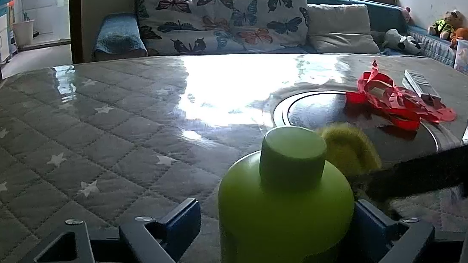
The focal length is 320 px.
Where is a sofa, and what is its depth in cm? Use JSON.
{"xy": [233, 19], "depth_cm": 182.3}
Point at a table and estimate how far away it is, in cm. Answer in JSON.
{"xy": [84, 134], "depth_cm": 32.0}
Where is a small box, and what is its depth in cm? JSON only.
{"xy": [421, 83], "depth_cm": 60.7}
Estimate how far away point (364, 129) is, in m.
0.427
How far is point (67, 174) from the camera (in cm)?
25.6
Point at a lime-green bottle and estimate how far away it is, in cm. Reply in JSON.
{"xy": [284, 211], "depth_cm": 10.8}
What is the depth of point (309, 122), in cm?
42.7
